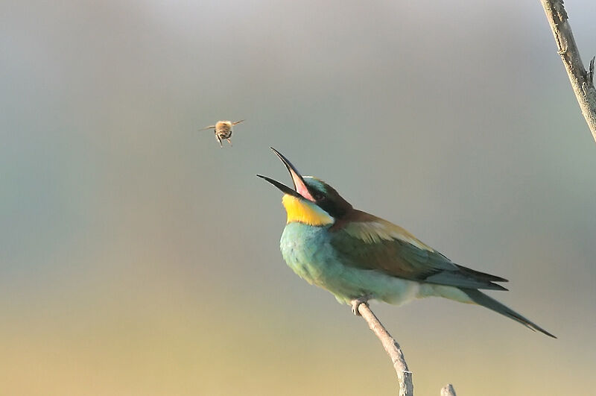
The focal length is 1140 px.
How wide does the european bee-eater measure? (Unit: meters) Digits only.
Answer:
0.072
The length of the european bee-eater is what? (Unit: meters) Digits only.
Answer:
0.270
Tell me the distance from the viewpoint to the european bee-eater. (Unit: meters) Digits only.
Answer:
0.914
